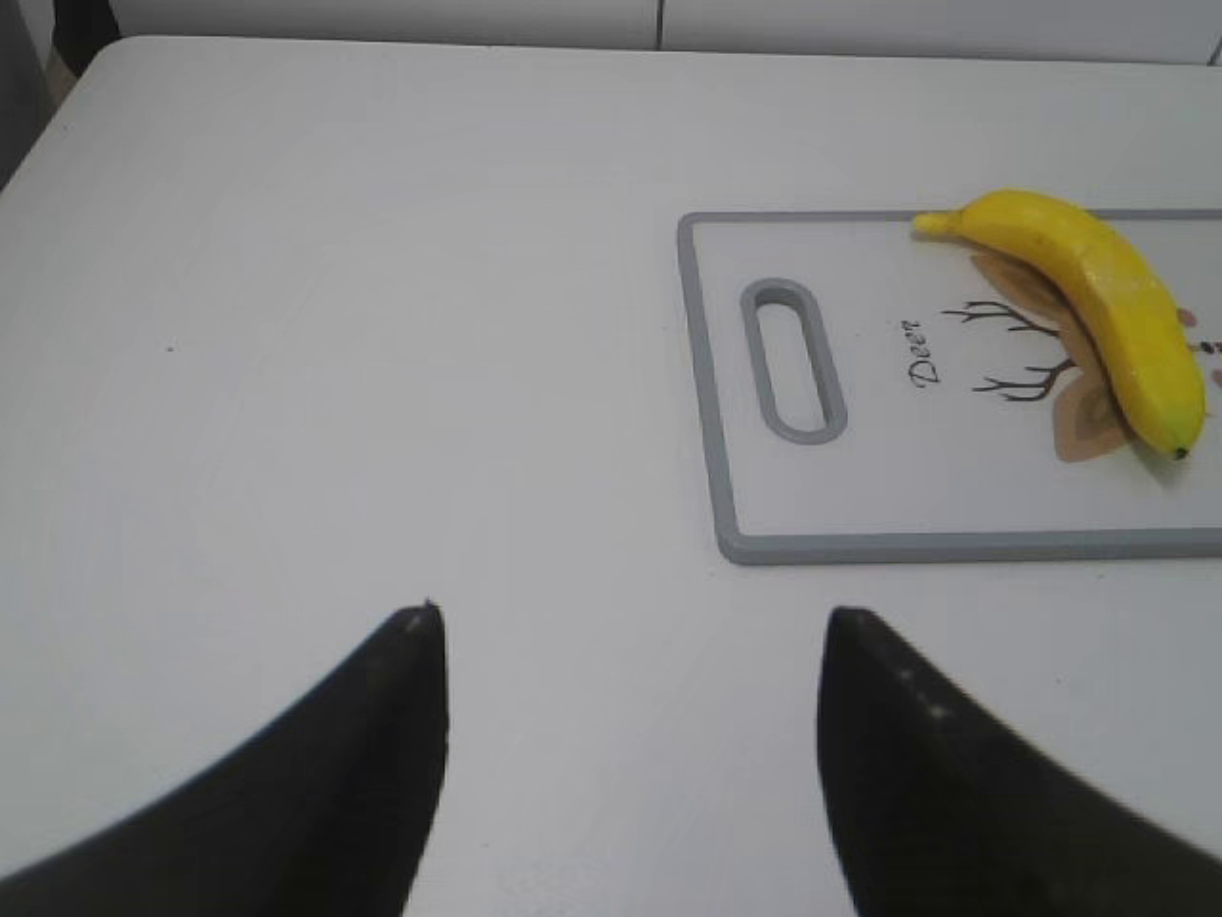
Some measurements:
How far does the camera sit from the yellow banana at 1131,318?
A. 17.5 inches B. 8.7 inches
A
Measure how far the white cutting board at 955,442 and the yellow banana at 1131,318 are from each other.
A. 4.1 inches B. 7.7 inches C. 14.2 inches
A
